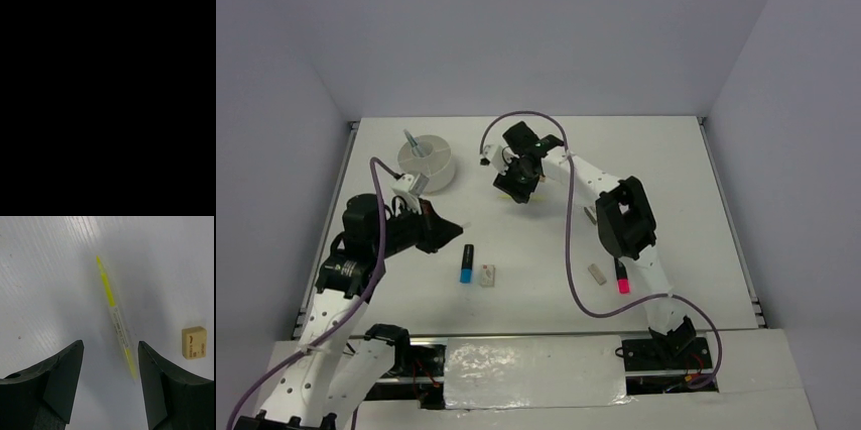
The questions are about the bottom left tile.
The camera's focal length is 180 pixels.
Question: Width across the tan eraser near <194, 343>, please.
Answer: Just about 2.5 centimeters.

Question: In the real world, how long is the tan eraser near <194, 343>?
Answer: My estimate is 3.5 centimeters.

